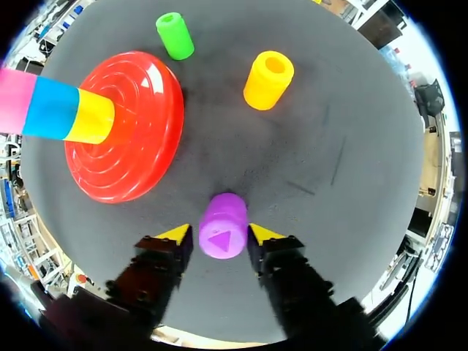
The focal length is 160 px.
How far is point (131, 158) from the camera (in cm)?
11.5
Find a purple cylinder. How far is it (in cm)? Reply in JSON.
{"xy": [224, 221], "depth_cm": 8.6}
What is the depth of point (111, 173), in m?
0.115
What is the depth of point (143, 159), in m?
0.115
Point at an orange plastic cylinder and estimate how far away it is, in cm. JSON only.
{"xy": [272, 72], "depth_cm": 7.9}
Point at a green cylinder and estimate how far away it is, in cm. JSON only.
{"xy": [179, 43], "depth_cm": 10.3}
